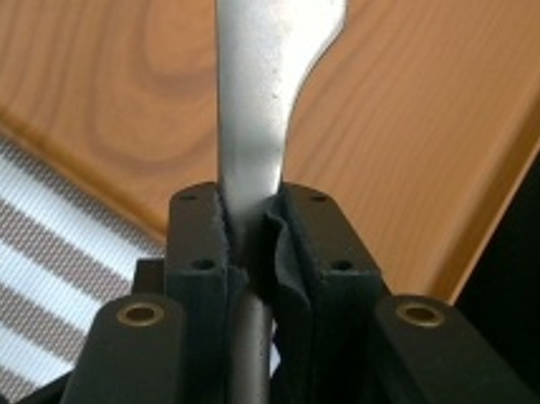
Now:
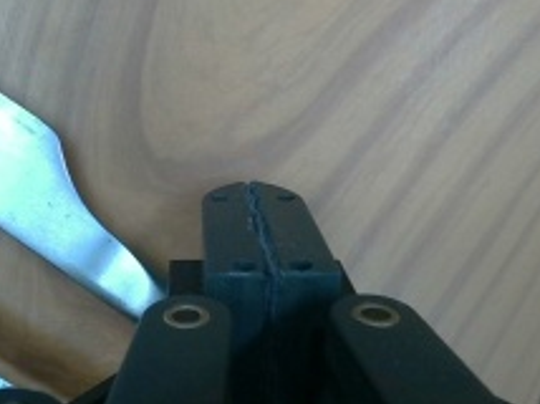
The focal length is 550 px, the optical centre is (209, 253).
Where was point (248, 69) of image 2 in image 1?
[203, 29]
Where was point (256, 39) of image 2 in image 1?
[207, 13]
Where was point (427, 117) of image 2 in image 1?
hidden
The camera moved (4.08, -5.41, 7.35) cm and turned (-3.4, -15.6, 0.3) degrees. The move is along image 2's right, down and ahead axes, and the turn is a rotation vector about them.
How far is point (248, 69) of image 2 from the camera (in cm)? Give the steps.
In image 1: (203, 29)
Lens distortion: small
Corrected for the turn = (203, 29) rotated by (3.4, 15.6, -0.3) degrees = (357, -19)
Parallax in x = 357 - 248 = 109 px
Pixels from centre = 357 - 209 = 148 px
Depth = (focal length * move right - pixels from centre * move ahead) / parallax = (550 * 4.08 - 148 * 7.35) / 109 = (2244 - 1087.8) / 109 = 1156.2 / 109 = 10.6 cm
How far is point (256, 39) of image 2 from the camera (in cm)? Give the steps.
In image 1: (207, 13)
Lens distortion: small
Corrected for the turn = (207, 13) rotated by (3.4, 15.6, -0.3) degrees = (361, -37)
Parallax in x = 361 - 256 = 105 px
Pixels from centre = 361 - 209 = 152 px
Depth = (focal length * move right - pixels from centre * move ahead) / parallax = (550 * 4.08 - 152 * 7.35) / 105 = (2244 - 1117.2) / 105 = 1126.8 / 105 = 10.7 cm
